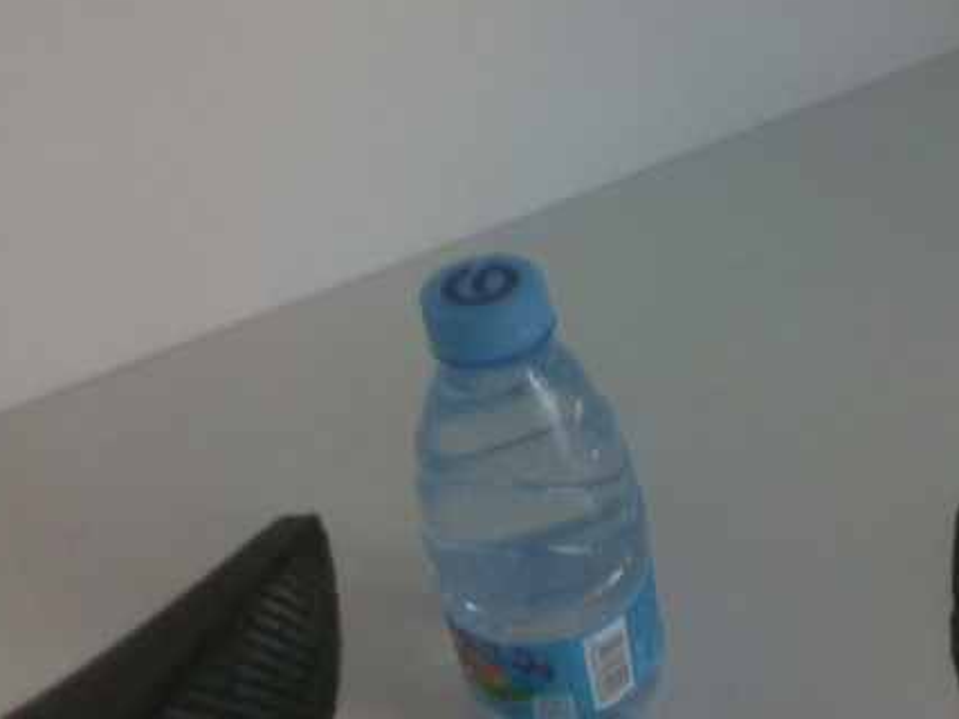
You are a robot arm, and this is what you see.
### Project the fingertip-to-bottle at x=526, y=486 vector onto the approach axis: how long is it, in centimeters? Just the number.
12.7

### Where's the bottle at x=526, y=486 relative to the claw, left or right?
left

